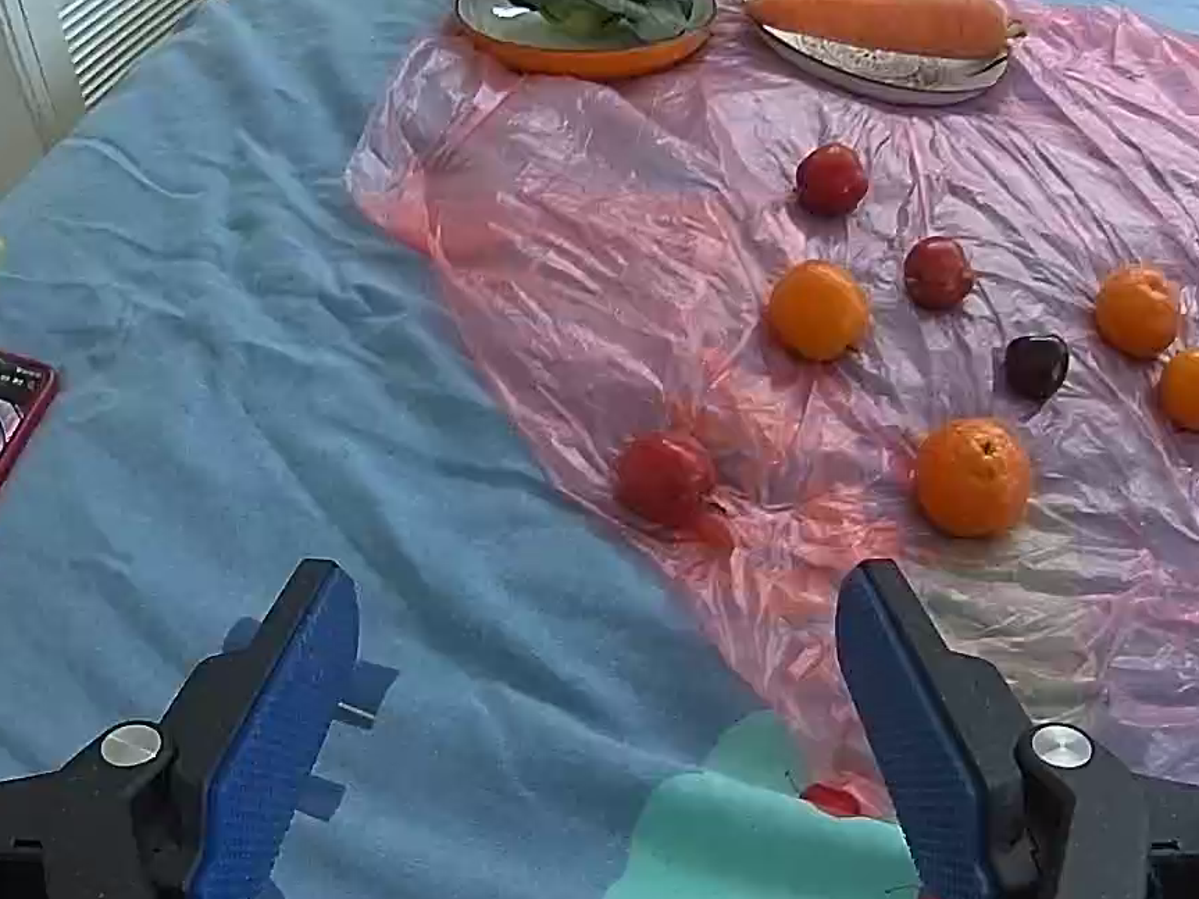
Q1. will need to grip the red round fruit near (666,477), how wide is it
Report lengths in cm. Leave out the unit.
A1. 3.4

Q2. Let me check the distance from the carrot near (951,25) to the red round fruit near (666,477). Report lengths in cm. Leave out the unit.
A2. 40.0

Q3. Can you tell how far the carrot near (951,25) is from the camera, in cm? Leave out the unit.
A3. 50.3

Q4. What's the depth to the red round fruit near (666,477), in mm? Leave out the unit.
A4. 289

